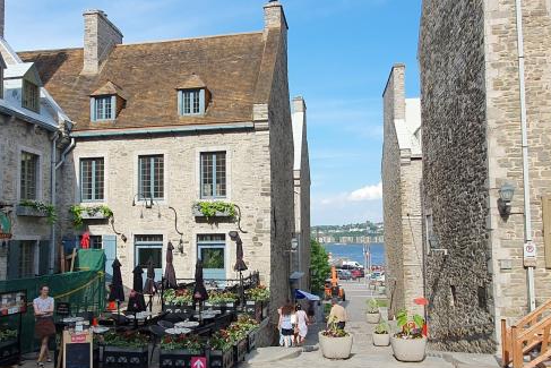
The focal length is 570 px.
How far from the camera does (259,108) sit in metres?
19.6

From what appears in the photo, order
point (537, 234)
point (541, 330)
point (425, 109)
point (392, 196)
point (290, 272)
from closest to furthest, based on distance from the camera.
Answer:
point (541, 330), point (537, 234), point (425, 109), point (290, 272), point (392, 196)

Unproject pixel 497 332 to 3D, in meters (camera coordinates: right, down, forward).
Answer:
(5.15, 3.45, 13.52)

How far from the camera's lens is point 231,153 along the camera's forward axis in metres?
20.0

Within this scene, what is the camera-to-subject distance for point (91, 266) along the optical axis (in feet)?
65.3

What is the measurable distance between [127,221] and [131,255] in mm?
1240

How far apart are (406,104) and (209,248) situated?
17.3m

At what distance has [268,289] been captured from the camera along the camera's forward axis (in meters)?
19.4

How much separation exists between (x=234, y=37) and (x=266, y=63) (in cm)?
297

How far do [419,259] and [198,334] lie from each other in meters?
17.7

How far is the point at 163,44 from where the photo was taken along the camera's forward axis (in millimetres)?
24781

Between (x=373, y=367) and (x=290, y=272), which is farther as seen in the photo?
(x=290, y=272)

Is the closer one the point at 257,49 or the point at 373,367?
the point at 373,367

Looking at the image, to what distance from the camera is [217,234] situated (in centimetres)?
2006

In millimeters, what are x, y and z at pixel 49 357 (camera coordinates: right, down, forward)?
(-5075, 3881, 12707)

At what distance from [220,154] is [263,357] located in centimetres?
889

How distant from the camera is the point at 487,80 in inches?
547

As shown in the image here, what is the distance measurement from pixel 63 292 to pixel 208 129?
7509 mm

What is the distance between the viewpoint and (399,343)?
12923 millimetres

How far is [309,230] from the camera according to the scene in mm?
38636

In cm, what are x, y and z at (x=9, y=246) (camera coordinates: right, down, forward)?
(-818, 191, 1736)

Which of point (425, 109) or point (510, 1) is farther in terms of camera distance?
point (425, 109)

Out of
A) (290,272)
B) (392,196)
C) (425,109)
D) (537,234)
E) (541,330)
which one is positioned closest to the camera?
(541,330)
